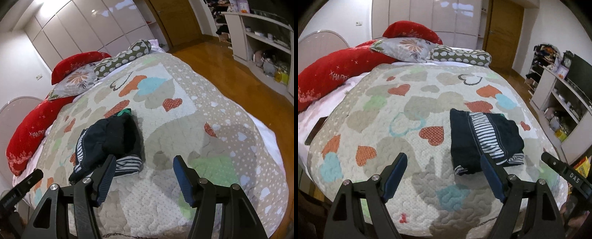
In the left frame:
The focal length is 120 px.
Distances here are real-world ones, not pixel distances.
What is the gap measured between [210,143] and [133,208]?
0.498 feet

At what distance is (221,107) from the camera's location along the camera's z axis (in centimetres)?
19.9

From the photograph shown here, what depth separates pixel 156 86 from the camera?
1.084 feet

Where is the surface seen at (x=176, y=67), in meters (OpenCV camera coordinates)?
(0.104, -0.183, 0.377)

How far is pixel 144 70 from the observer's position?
43.3 cm

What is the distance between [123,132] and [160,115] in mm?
89

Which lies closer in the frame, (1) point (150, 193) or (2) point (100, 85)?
(1) point (150, 193)

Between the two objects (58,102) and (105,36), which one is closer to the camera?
(58,102)

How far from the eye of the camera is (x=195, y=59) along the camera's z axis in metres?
1.559

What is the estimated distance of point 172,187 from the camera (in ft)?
0.466

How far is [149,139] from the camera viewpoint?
0.716ft

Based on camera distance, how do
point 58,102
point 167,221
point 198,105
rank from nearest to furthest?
point 167,221 < point 198,105 < point 58,102

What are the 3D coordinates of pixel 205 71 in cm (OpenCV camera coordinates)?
(70.9, -59.0, 124.0)

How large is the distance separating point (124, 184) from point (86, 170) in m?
0.066

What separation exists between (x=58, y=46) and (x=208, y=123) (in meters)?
2.676

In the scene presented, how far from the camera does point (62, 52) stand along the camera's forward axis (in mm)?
1616

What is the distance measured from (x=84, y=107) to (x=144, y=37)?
1.874 meters

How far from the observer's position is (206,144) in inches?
6.31

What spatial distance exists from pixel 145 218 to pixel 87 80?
0.870 meters

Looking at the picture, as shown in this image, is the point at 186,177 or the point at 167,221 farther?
the point at 167,221

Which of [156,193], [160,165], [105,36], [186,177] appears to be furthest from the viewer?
[105,36]

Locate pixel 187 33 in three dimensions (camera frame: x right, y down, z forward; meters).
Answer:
(0.952, -2.038, 2.134)

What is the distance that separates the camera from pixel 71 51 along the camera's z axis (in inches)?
65.48
